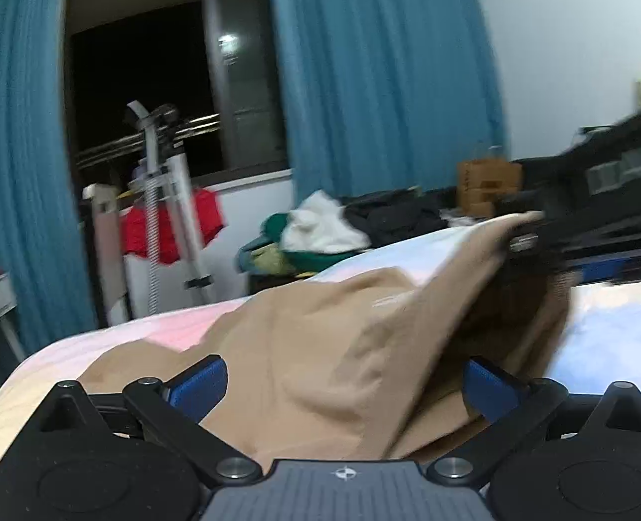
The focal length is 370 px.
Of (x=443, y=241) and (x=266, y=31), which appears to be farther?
(x=266, y=31)

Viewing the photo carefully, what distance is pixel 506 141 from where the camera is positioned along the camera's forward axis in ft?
6.539

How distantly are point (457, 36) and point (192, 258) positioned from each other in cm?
191.1

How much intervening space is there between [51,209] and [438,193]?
1986mm

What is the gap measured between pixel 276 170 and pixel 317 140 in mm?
252

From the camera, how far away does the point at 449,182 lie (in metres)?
1.942

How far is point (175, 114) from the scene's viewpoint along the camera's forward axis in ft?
3.128

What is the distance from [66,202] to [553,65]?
255.1 cm

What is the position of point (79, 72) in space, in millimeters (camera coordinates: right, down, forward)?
(-1408, -1072, 1585)

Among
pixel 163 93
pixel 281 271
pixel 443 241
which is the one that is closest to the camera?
pixel 443 241

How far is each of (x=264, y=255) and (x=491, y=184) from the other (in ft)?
3.880

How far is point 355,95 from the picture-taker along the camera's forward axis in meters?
1.726

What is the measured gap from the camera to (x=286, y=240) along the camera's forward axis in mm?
1349

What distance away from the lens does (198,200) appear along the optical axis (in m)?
1.328

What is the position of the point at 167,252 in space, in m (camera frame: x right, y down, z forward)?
(-0.568, -0.032, 1.289)

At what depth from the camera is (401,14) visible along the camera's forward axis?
1692 millimetres

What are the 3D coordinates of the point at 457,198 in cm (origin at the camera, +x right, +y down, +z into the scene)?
(73.8, -33.8, 189.5)

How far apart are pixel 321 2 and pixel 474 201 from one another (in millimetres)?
1300

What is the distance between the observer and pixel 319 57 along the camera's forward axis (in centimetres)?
163.4

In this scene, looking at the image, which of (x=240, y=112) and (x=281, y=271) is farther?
(x=240, y=112)

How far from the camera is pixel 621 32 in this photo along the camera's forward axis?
38.41 inches

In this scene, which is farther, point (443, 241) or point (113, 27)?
point (113, 27)

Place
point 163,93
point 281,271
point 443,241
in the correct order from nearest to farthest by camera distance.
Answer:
point 443,241, point 281,271, point 163,93
